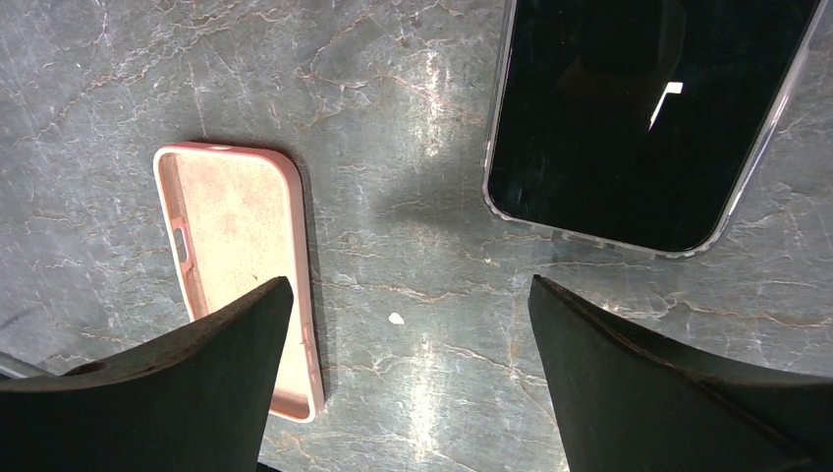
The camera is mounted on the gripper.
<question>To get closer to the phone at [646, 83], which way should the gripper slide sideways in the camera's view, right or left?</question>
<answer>Right.</answer>
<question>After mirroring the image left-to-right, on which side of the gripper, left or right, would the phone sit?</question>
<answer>Left.</answer>
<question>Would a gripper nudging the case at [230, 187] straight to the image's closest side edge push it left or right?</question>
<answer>Left.</answer>
